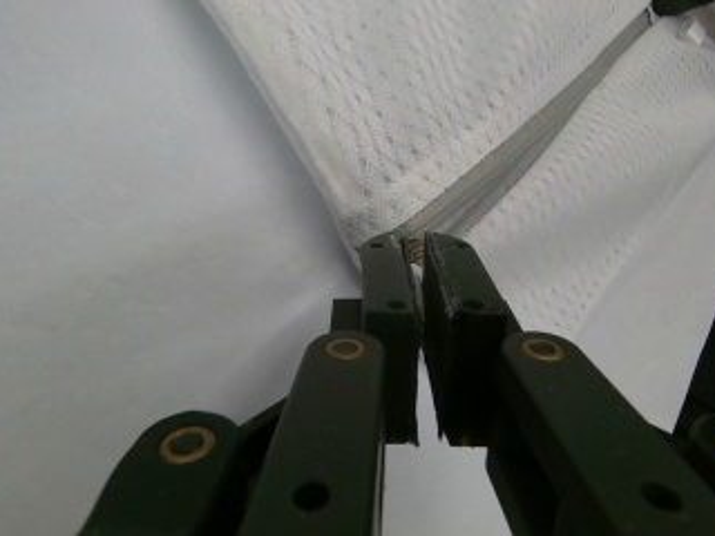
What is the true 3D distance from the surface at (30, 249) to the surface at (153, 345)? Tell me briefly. Estimated: 0.032 m.
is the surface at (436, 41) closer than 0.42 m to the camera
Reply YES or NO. YES
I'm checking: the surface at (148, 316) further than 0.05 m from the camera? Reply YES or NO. YES
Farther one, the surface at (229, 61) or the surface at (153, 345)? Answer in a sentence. The surface at (229, 61) lies farther out.
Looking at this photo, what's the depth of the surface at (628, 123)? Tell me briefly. Roughly 0.222 m.
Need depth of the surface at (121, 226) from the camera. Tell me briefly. 0.112 m, roughly.
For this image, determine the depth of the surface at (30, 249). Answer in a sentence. I'd say 0.102 m.
